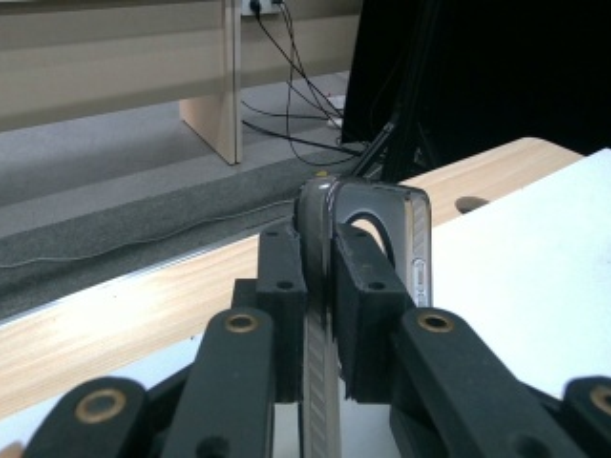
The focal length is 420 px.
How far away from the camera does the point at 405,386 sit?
2.83 inches

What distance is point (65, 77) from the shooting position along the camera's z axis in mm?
1262

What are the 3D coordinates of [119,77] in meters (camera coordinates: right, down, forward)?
(-0.628, -0.513, 1.355)

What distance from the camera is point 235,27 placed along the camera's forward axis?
1454 millimetres

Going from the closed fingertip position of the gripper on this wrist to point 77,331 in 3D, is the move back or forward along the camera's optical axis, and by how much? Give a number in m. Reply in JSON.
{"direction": "forward", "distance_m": 0.196}

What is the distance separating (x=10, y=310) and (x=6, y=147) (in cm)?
106.3

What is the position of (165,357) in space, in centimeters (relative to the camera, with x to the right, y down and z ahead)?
(-9.5, 8.7, 27.5)

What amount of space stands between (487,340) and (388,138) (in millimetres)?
1311

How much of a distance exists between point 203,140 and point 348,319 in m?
2.010

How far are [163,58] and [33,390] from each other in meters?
1.364

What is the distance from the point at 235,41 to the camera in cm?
148.3

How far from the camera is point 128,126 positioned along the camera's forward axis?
2042mm

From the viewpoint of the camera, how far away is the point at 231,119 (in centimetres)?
167.9

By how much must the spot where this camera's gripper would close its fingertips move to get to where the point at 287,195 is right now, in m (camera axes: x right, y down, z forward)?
(-0.077, -0.142, 1.546)

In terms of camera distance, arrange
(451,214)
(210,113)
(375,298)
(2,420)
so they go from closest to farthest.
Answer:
(375,298), (2,420), (451,214), (210,113)

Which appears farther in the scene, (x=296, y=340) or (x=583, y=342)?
(x=583, y=342)

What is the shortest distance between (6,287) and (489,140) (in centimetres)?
155.7

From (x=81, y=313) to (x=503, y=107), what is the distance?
51.33 inches

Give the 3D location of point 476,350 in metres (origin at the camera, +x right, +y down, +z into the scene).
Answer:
(0.026, 0.018, 0.064)

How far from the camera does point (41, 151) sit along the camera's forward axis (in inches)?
71.28

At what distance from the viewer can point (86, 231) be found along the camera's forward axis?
55.11 inches

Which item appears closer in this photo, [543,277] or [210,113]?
[543,277]

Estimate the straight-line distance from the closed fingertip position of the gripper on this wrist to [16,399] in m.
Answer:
0.268

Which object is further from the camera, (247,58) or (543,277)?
(247,58)

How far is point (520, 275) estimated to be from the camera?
14.66 inches

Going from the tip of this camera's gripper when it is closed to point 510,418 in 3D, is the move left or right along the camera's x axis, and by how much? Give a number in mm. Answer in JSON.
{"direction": "right", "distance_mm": 23}

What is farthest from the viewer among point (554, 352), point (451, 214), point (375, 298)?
point (451, 214)
